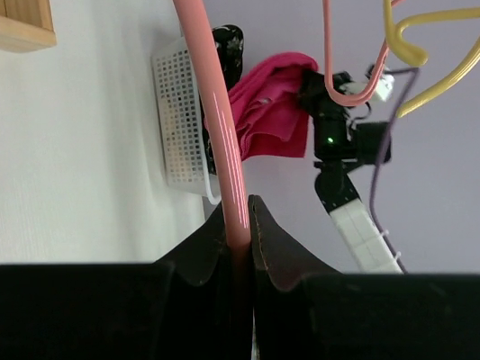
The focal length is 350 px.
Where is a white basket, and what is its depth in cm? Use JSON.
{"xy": [176, 83], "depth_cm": 67.5}
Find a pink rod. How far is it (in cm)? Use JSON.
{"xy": [344, 99], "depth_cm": 56.4}
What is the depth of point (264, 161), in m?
0.898
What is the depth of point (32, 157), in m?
0.406
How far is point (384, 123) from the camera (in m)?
0.550
